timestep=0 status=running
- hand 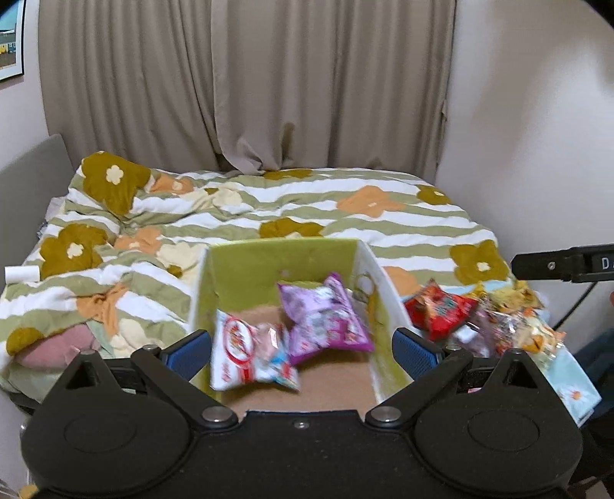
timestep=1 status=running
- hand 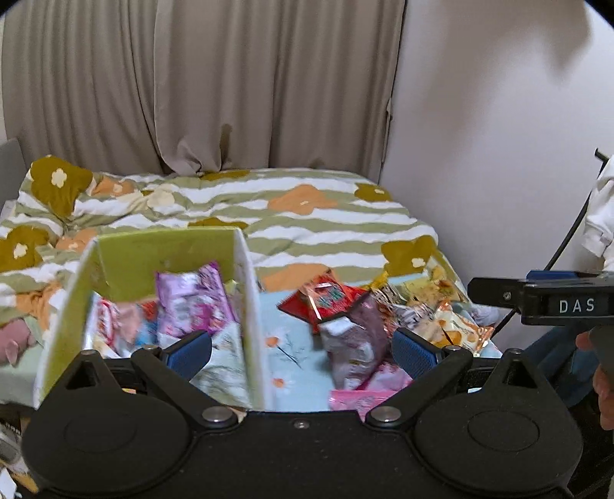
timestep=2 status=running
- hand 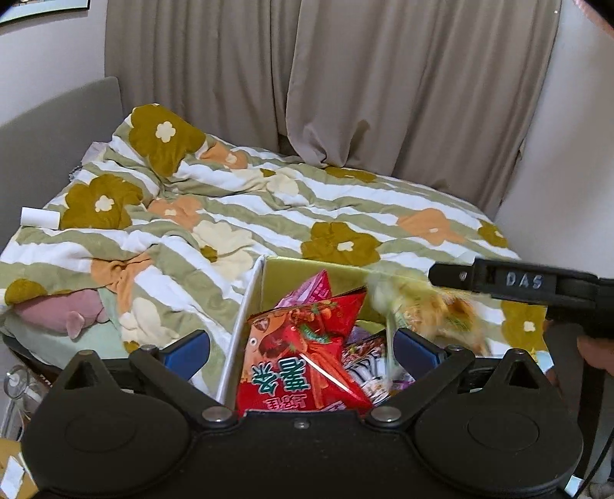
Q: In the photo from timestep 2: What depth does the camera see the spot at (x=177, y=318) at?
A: Roughly 0.559 m from the viewpoint.
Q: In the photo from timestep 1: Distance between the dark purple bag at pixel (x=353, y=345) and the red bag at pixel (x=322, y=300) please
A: I get 0.104 m.
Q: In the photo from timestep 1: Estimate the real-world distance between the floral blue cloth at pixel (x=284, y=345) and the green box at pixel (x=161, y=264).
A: Around 0.242 m, point to point.
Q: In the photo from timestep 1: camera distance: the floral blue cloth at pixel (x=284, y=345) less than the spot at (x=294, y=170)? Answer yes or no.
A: yes
